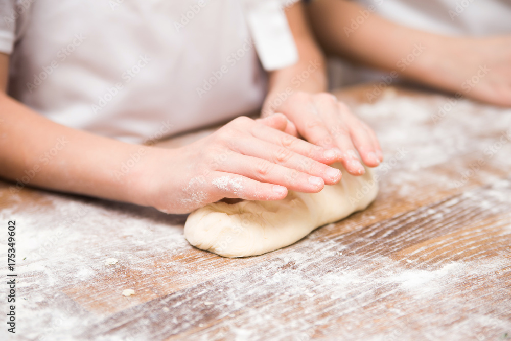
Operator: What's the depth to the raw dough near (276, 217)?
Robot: about 464 millimeters
